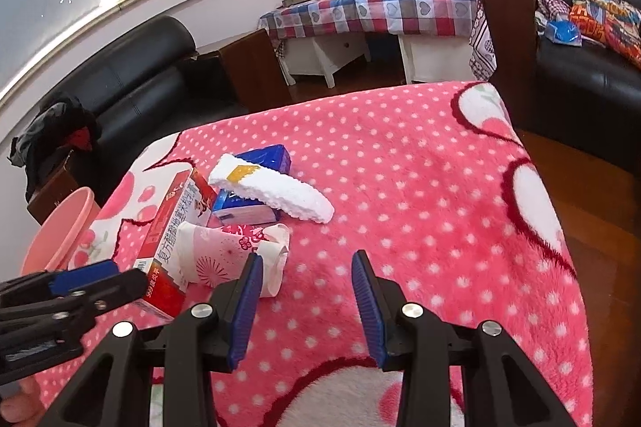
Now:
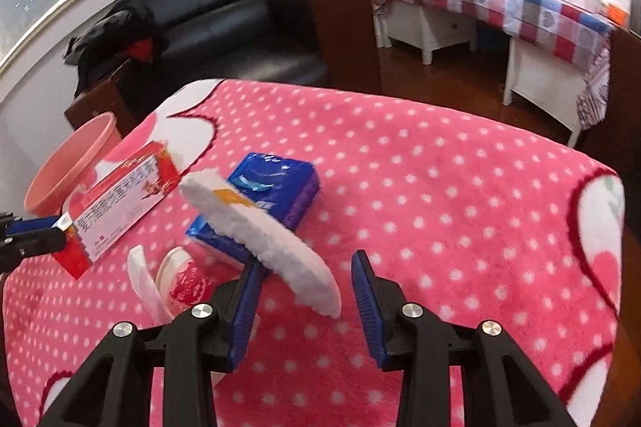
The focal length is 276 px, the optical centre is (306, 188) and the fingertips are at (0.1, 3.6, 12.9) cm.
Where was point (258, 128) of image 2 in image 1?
[228, 150]
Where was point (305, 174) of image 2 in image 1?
[280, 150]
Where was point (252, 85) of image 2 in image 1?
[209, 126]
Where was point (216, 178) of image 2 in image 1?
[231, 161]
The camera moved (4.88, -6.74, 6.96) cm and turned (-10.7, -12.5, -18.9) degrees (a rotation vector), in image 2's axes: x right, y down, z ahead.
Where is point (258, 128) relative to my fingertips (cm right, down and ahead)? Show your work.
In image 1: (228, 150)
Lens distortion: small
Without the rotation = (228, 150) rotated by (10.7, 12.5, 18.9) degrees = (312, 84)
Parallax in x = 312 - 258 = 54 px
Pixels from centre = 312 - 306 = 6 px
Depth = (focal length * move right - pixels from centre * move ahead) / parallax = (276 * 4.88 - 6 * 6.96) / 54 = (1346.88 - 41.76) / 54 = 1305.12 / 54 = 24.2 cm
Right of the camera = (x - centre x) * depth / focal length = (258 - 306) * 24.2 / 276 = -4.2 cm
Down from the camera = (y - centre y) * depth / focal length = (128 - 188) * 24.2 / 276 = -5.3 cm
Offset = (right, down, depth) - fingertips = (-4.2, -5.3, 24.2) - (0.1, 3.6, 12.9) = (-4.3, -8.9, 11.3) cm
Between the fingers? no
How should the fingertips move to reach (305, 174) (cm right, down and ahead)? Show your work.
In image 1: (280, 150)
Lens distortion: small
Without the rotation = (280, 150) rotated by (10.7, 12.5, 18.9) degrees = (363, 99)
Parallax in y = 99 - 174 = -75 px
Pixels from centre = 99 - 188 = -89 px
Depth = (focal length * move down - pixels from centre * move ahead) / parallax = (276 * (-6.74) - (-89) * 6.96) / (-75) = (-1860.24 - (-619.44)) / (-75) = -1240.8 / (-75) = 16.5 cm
Right of the camera = (x - centre x) * depth / focal length = (305 - 306) * 16.5 / 276 = -0.1 cm
Down from the camera = (y - centre y) * depth / focal length = (174 - 188) * 16.5 / 276 = -0.8 cm
Offset = (right, down, depth) - fingertips = (-0.1, -0.8, 16.5) - (0.1, 3.6, 12.9) = (-0.2, -4.4, 3.6) cm
Between the fingers? no
